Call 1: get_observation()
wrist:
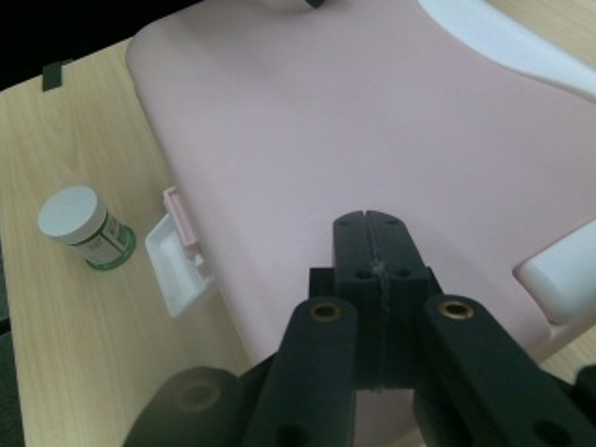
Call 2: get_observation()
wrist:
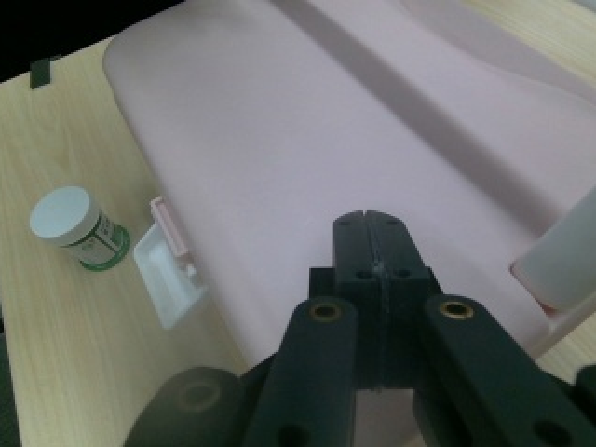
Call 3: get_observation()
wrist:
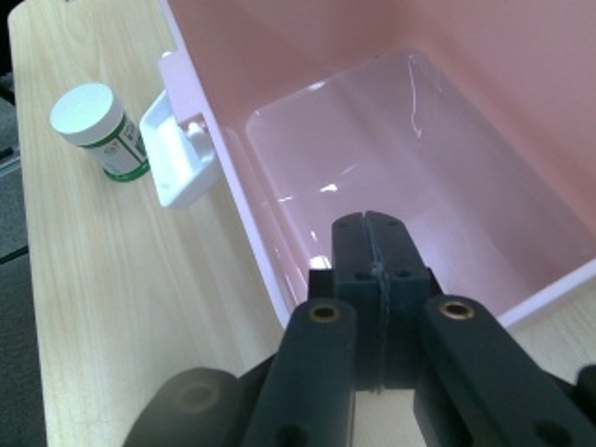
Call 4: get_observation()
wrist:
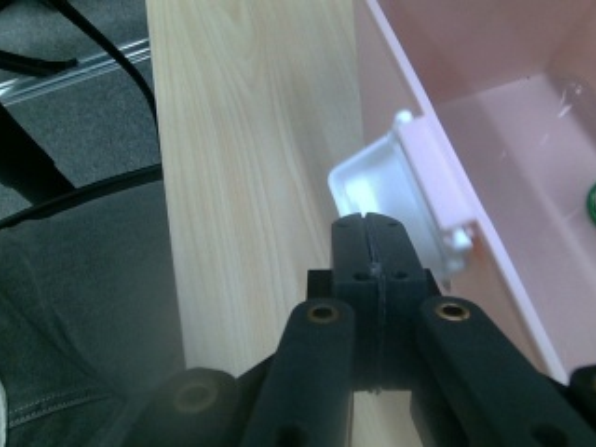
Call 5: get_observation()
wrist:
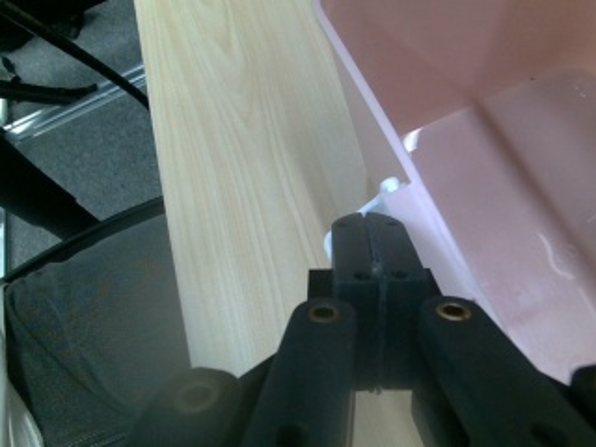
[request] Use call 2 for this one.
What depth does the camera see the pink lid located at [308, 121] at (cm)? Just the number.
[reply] 14.4
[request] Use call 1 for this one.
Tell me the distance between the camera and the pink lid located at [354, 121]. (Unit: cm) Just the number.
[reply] 13.9
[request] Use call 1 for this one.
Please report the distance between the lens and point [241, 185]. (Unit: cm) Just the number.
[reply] 12.9
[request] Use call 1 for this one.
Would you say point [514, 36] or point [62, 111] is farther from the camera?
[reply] point [62, 111]
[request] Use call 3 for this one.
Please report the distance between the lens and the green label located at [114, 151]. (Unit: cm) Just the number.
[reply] 27.0
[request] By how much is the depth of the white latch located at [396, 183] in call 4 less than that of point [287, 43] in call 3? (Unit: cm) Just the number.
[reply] 14.6
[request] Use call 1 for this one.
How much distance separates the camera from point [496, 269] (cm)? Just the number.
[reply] 8.9
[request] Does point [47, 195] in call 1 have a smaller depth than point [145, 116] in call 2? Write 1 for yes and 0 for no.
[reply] 0
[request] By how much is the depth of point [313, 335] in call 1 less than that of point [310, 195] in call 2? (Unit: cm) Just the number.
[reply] 5.7
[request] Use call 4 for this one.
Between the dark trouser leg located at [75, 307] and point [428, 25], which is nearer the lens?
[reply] point [428, 25]
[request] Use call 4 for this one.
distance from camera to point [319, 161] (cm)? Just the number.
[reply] 25.8
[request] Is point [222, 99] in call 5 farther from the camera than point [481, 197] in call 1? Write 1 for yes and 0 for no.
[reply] 1
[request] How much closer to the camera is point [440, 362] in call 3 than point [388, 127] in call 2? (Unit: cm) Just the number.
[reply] 6.8
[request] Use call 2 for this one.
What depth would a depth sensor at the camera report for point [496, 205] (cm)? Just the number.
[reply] 9.6
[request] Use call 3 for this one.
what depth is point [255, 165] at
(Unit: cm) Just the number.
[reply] 26.5
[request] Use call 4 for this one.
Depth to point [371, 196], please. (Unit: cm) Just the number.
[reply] 12.3
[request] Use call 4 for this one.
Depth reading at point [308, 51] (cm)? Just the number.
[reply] 29.8
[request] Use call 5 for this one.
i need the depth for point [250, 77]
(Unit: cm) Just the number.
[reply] 30.7
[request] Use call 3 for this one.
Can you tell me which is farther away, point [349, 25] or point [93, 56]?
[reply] point [93, 56]
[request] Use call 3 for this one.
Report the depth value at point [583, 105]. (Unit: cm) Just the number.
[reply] 18.6
